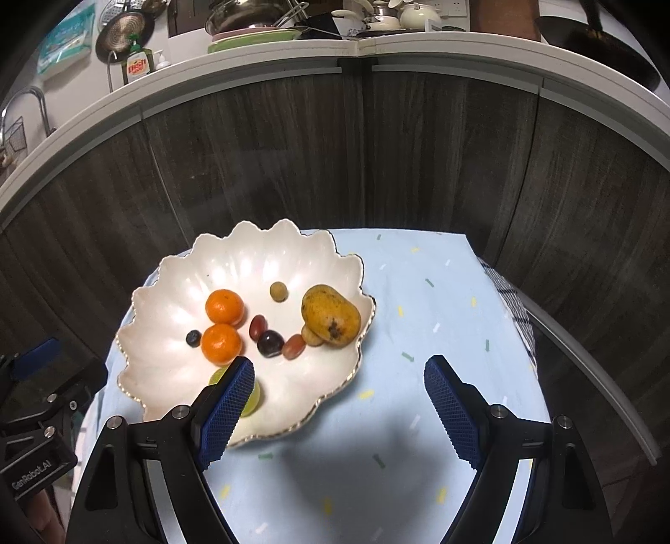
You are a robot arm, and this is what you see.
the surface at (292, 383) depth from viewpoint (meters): 0.236
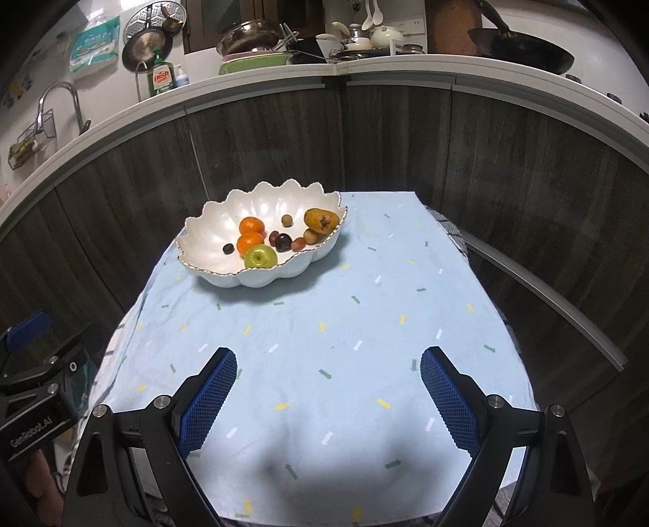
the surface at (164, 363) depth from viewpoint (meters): 0.258
